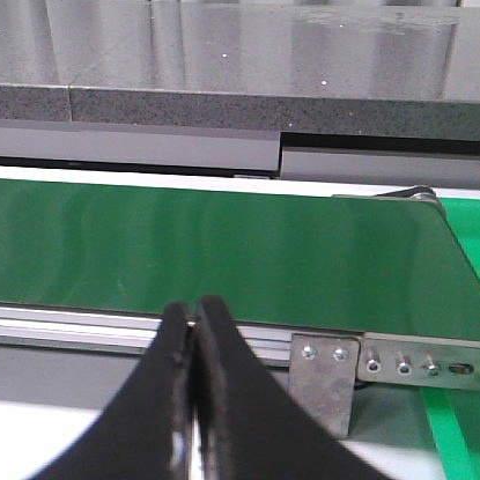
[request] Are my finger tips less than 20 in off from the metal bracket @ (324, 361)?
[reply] Yes
